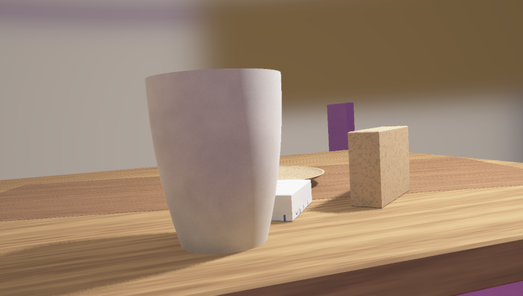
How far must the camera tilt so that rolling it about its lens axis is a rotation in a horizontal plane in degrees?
86°.
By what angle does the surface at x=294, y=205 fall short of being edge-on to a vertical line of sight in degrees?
0°.
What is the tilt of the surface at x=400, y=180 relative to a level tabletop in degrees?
90°.
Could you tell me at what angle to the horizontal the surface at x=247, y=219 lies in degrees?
78°.
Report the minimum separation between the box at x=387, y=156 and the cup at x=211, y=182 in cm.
9.2 cm.
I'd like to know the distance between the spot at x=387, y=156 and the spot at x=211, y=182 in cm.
18.9 cm.
